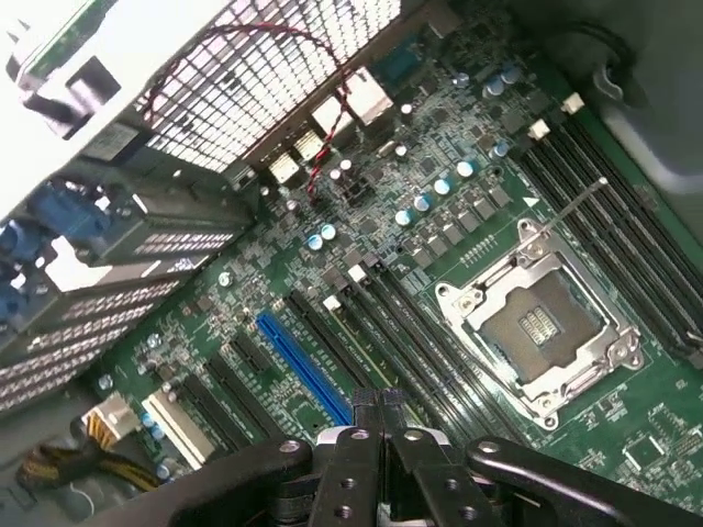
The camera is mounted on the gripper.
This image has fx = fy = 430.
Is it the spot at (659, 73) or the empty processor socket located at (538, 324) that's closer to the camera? the spot at (659, 73)
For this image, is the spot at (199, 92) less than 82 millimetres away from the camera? no
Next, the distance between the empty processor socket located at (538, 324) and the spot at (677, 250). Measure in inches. ~3.1 inches
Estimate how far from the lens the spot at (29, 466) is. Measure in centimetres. ~19.5 centimetres
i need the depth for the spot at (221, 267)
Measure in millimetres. ~248 millimetres
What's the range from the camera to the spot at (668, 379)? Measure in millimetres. ~229 millimetres
